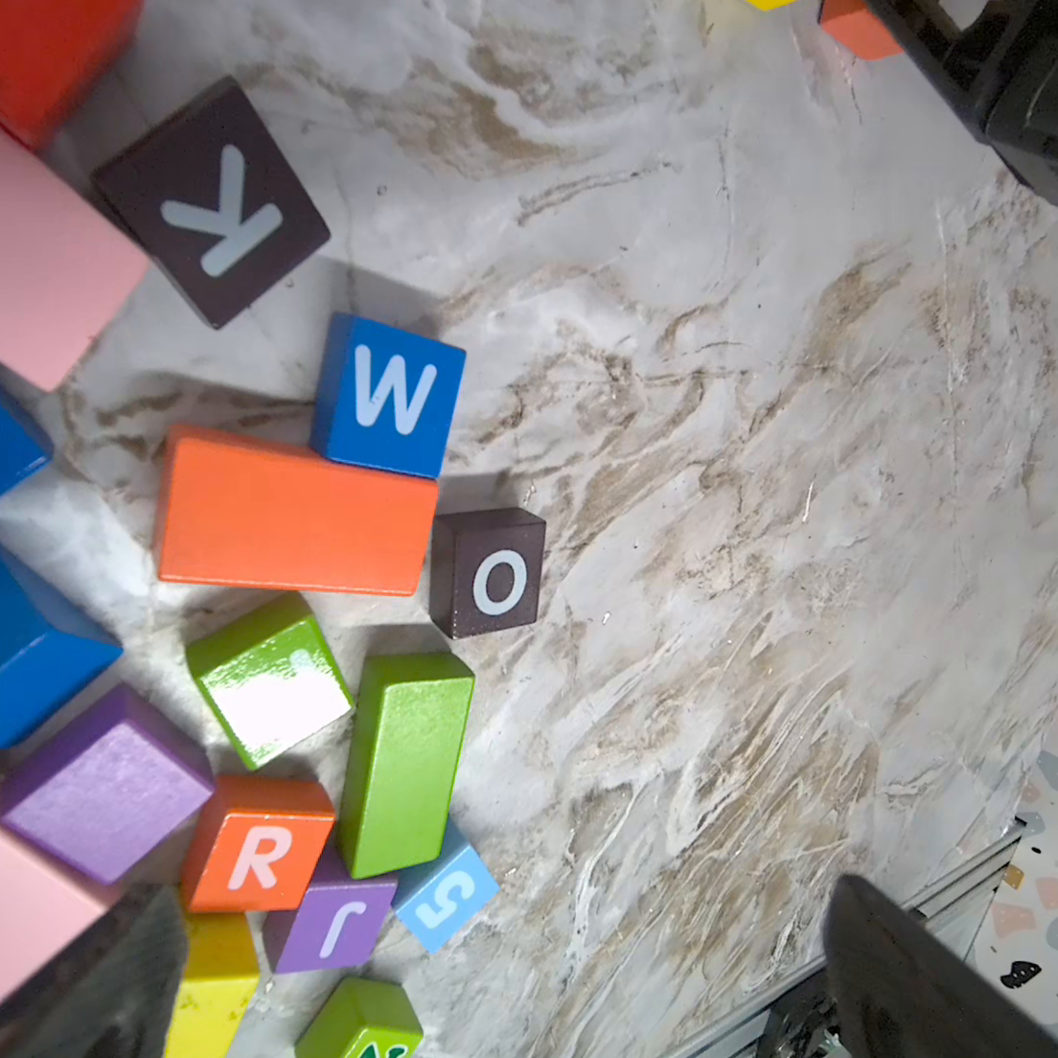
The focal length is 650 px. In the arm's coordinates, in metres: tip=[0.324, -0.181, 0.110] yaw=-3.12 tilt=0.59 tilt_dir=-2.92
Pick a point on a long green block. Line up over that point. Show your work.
Long green block: pixel (415, 690)
Where the gripper would land: (324, 664)
Error right in the picture ~ 0.024 m
Error up in the picture ~ -0.015 m
Picture right, in the arm's axes = (cos(yaw), sin(yaw)) = (cos(-3.12), sin(-3.12)) = (-1.000, -0.022)
Picture up, in the arm's axes = (-sin(yaw), cos(yaw)) = (0.022, -1.000)
Move = error right * picture right + error up * picture up = 0.024 * (-1.000, -0.022) + (-0.015) * (0.022, -1.000) = (-0.024, 0.014) m
Goal = tip + move = (0.324, -0.181) + (-0.024, 0.014) = (0.300, -0.167) m
Distance to move = sqrt((-0.024)**2 + 0.014**2) = 0.028 m
Lined up already (within 0.02 m)? 0.028 >= 0.02, so no
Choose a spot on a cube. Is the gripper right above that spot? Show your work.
Cube: pixel (115, 782)
Where the gripper would land: (324, 664)
Error right in the picture ~ -0.047 m
Error up in the picture ~ -0.013 m
Picture right, in the arm's axes = (cos(yaw), sin(yaw)) = (cos(-3.12), sin(-3.12)) = (-1.000, -0.022)
Picture up, in the arm's axes = (-sin(yaw), cos(yaw)) = (0.022, -1.000)
Move = error right * picture right + error up * picture up = -0.047 * (-1.000, -0.022) + (-0.013) * (0.022, -1.000) = (0.047, 0.014) m
Goal = tip + move = (0.324, -0.181) + (0.047, 0.014) = (0.371, -0.167) m
Distance to move = sqrt(0.047**2 + 0.014**2) = 0.049 m
Lined up (within 0.02 m)? 0.049 >= 0.02, so no
